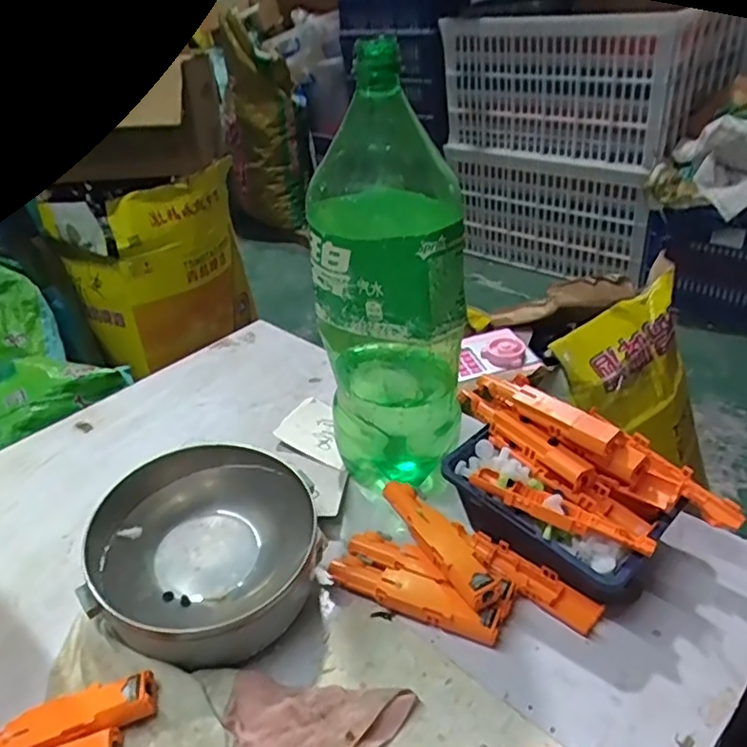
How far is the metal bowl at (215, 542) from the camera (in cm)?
43.3
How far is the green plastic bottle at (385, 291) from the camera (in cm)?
47.9
